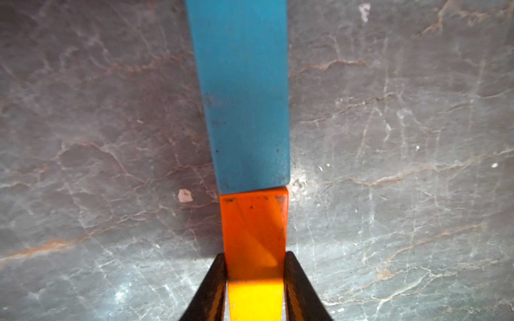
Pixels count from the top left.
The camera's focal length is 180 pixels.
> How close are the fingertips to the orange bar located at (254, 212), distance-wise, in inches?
1.4 inches.
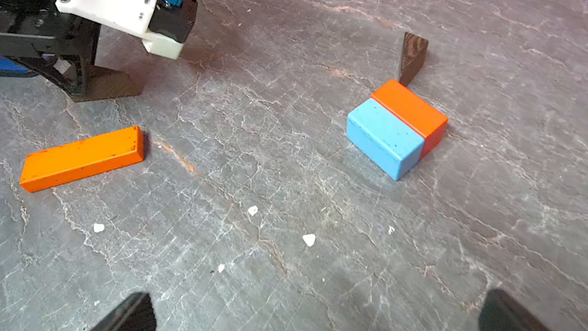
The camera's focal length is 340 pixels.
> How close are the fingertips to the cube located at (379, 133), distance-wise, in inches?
7.3 inches.
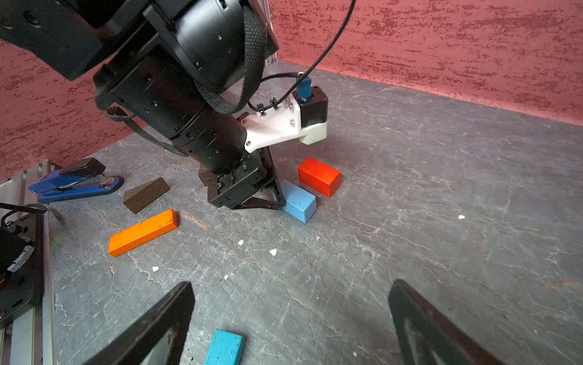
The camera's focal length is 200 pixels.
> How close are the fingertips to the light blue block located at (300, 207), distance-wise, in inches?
6.9 inches.
